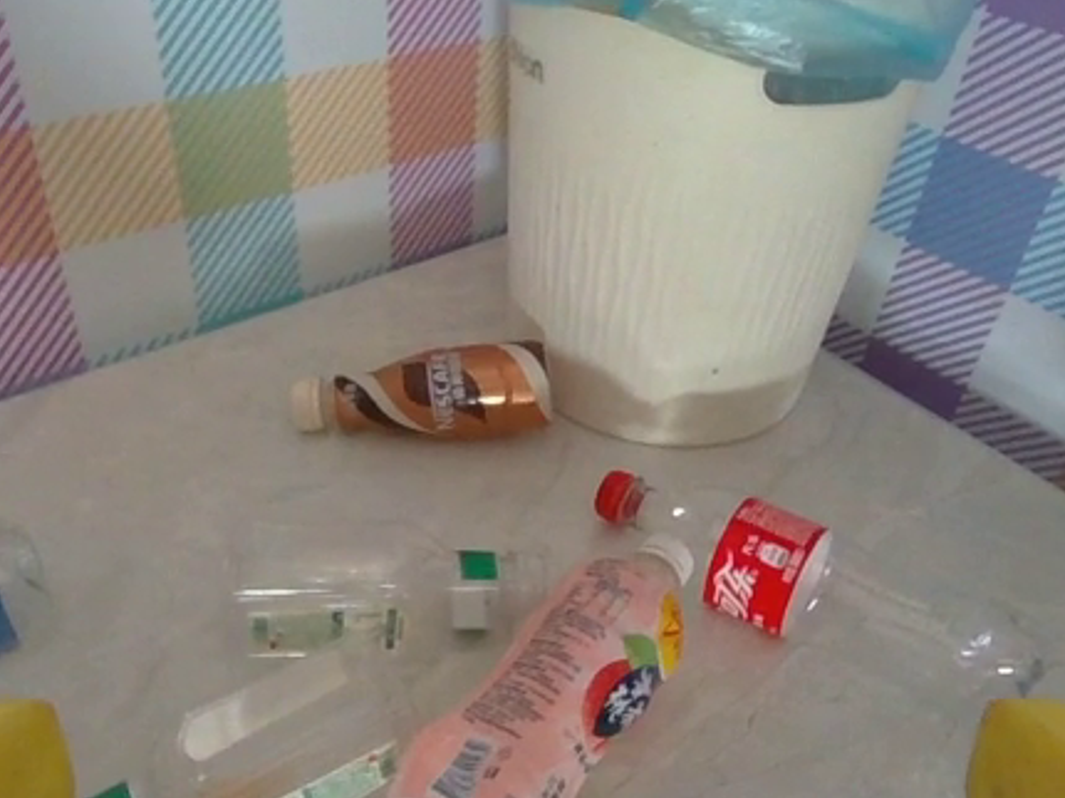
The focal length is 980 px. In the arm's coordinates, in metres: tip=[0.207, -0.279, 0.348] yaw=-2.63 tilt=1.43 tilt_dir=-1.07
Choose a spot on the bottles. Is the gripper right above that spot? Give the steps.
Bottles: at (538, 739)
Going straight down, the gripper lands: below the image
Error right in the image ≈ 0.035 m
Error up in the image ≈ 0.190 m
Image right, in the arm's axes = (cos(yaw), sin(yaw)) = (cos(-2.63), sin(-2.63)) = (-0.872, -0.490)
Image up, in the arm's axes = (-sin(yaw), cos(yaw)) = (0.490, -0.872)
Move = error right × image right + error up × image up = 0.035 × (-0.872, -0.490) + 0.190 × (0.490, -0.872) = (0.063, -0.183) m
New position = tip + move = (0.207, -0.279) + (0.063, -0.183) = (0.270, -0.462) m
Distance to move = √(0.063² + (-0.183)²) = 0.194 m
Lined up (within 0.02 m)? 0.194 ≥ 0.02, so no
